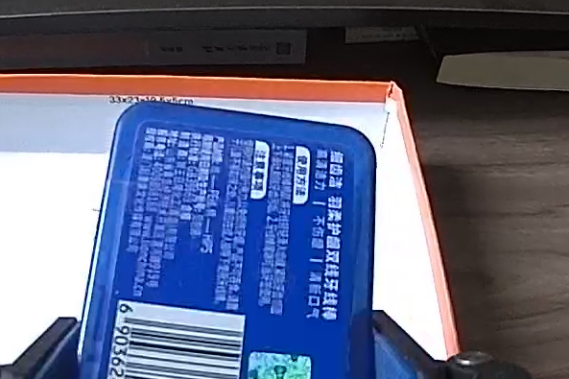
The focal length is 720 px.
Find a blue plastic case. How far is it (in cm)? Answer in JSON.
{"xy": [225, 355], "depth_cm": 12.2}
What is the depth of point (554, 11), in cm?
33.7
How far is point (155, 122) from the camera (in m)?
0.14
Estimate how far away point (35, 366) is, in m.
0.11
